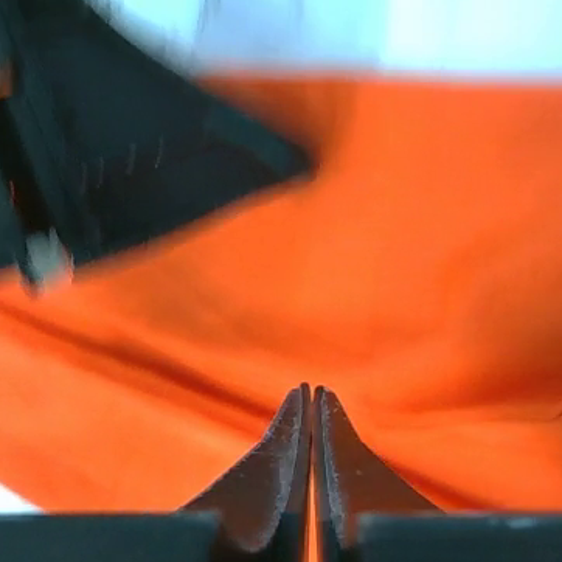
Operator: Is the orange cloth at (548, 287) less than 35mm away from the gripper tips or not?
1. Yes
2. No
Robot: 2.
